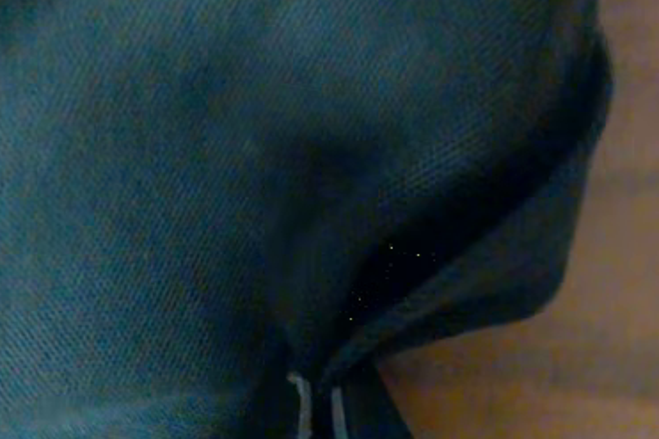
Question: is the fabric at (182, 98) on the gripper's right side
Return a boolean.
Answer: False

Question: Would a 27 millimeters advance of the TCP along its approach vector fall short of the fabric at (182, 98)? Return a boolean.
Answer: True

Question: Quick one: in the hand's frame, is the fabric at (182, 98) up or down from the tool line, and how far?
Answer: Up: 37 millimeters

